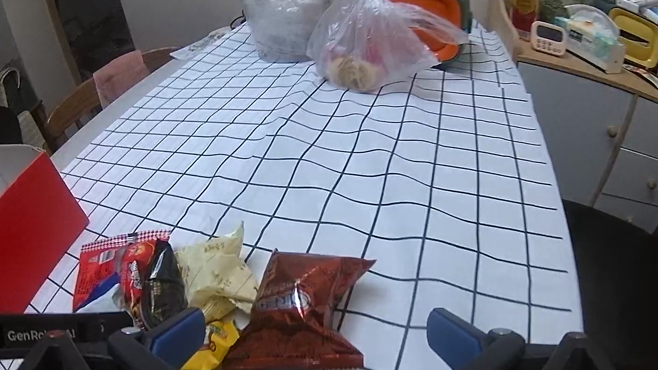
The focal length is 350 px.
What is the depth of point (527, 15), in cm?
53.1
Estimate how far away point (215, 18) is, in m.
0.948
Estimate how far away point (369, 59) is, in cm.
44.5
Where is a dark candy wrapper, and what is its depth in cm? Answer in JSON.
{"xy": [290, 332], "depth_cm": 18.9}
